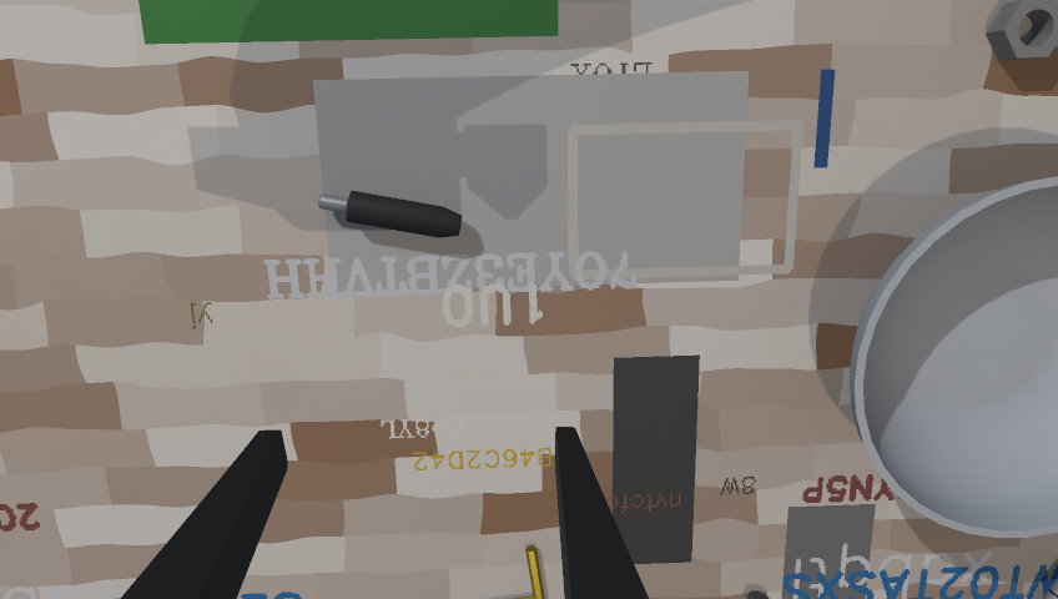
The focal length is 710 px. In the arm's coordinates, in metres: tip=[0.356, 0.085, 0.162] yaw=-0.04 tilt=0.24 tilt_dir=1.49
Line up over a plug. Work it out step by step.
Plug: pixel (394, 214)
Where the gripper would land: (455, 314)
Error right in the image ≈ -0.019 m
Error up in the image ≈ 0.041 m
Image right, in the arm's axes = (cos(yaw), sin(yaw)) = (cos(-0.04), sin(-0.04)) = (0.999, -0.040)
Image up, in the arm's axes = (-sin(yaw), cos(yaw)) = (0.040, 0.999)
Move = error right × image right + error up × image up = -0.019 × (0.999, -0.040) + 0.041 × (0.040, 0.999) = (-0.017, 0.042) m
Target = tip + move = (0.356, 0.085) + (-0.017, 0.042) = (0.339, 0.127) m
Length of the move = √((-0.017)² + 0.042²) = 0.045 m
Lined up before moving (within 0.02 m)? 0.045 ≥ 0.02, so no
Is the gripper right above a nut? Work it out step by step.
Nut: pixel (1009, 26)
Where the gripper would land: (455, 314)
Error right in the image ≈ 0.194 m
Error up in the image ≈ 0.103 m
Image right, in the arm's axes = (cos(yaw), sin(yaw)) = (cos(-0.04), sin(-0.04)) = (0.999, -0.040)
Image up, in the arm's axes = (-sin(yaw), cos(yaw)) = (0.040, 0.999)
Move = error right × image right + error up × image up = 0.194 × (0.999, -0.040) + 0.103 × (0.040, 0.999) = (0.198, 0.095) m
Target = tip + move = (0.356, 0.085) + (0.198, 0.095) = (0.554, 0.180) m
Length of the move = √(0.198² + 0.095²) = 0.220 m
Lined up (within 0.02 m)? 0.220 ≥ 0.02, so no
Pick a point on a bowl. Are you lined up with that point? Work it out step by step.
Bowl: pixel (968, 367)
Where the gripper would land: (455, 314)
Error right in the image ≈ 0.202 m
Error up in the image ≈ -0.023 m
Image right, in the arm's axes = (cos(yaw), sin(yaw)) = (cos(-0.04), sin(-0.04)) = (0.999, -0.040)
Image up, in the arm's axes = (-sin(yaw), cos(yaw)) = (0.040, 0.999)
Move = error right × image right + error up × image up = 0.202 × (0.999, -0.040) + (-0.023) × (0.040, 0.999) = (0.201, -0.031) m
Target = tip + move = (0.356, 0.085) + (0.201, -0.031) = (0.557, 0.054) m
Length of the move = √(0.201² + (-0.031)²) = 0.203 m
Lined up (within 0.02 m)? 0.203 ≥ 0.02, so no
